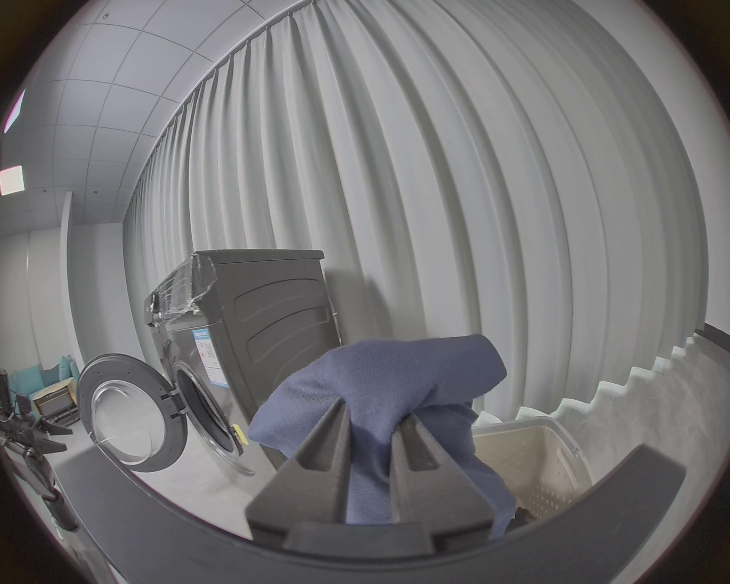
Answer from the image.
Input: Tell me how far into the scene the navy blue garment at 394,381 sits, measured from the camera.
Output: About 77 mm.
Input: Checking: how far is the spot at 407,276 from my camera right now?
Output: About 728 mm.
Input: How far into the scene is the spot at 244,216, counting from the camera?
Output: About 871 mm.
